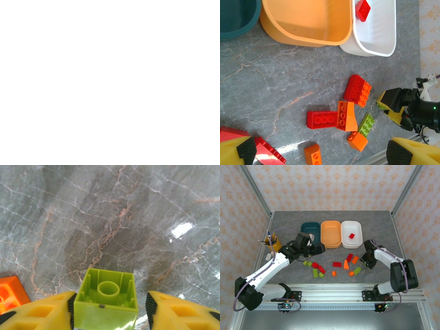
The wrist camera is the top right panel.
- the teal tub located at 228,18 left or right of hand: Left.
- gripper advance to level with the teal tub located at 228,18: 16.6 centimetres.
